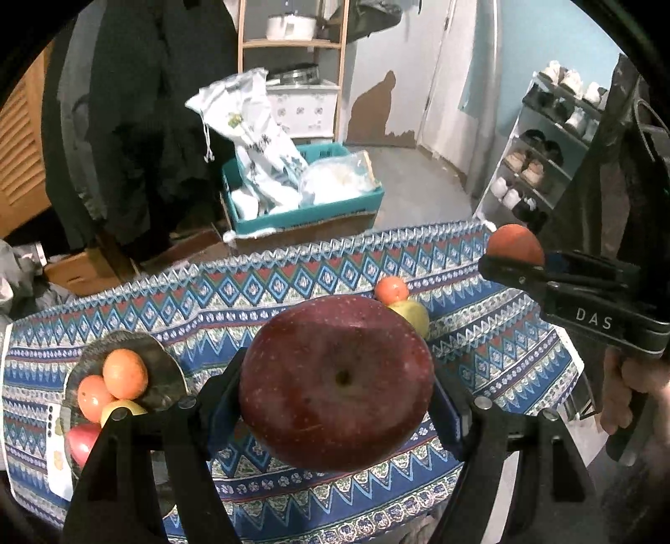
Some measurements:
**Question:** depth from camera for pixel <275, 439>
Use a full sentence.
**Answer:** From the look of it, pixel <275, 439> is 70 millimetres from the camera.

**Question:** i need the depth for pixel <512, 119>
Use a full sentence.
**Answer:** From the look of it, pixel <512, 119> is 938 millimetres from the camera.

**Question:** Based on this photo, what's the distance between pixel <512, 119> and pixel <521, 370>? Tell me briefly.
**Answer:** Pixel <512, 119> and pixel <521, 370> are 1391 millimetres apart.

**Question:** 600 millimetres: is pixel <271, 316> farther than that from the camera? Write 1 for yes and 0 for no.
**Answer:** 0

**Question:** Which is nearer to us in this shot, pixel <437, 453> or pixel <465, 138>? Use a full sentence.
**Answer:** Of pixel <437, 453> and pixel <465, 138>, nearest the camera position is pixel <437, 453>.

